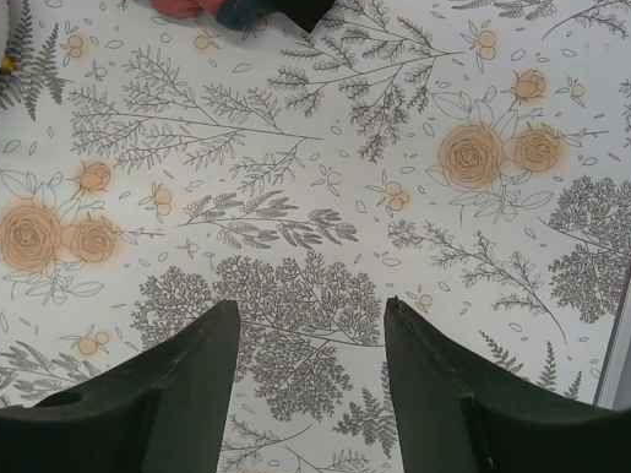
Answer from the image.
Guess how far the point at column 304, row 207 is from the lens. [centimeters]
It's 29.7 cm away.
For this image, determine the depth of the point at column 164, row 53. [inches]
It's about 11.7 in away.
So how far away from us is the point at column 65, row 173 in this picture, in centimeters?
Approximately 29.9 cm.
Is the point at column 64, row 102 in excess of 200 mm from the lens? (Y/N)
Y
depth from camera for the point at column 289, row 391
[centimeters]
The point at column 289, row 391 sits about 30.0 cm away.
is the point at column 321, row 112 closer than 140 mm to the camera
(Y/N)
N
